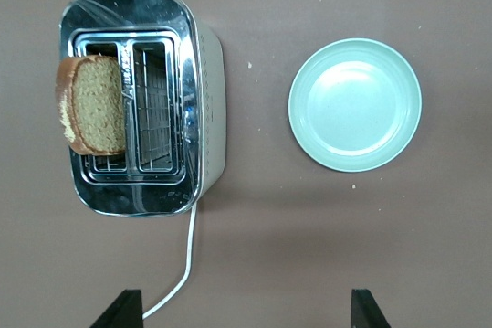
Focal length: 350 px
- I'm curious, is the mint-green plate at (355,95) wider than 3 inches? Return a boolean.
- true
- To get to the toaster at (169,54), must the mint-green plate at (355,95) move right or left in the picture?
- left
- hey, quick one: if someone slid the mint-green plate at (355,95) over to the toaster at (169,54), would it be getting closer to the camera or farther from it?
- closer
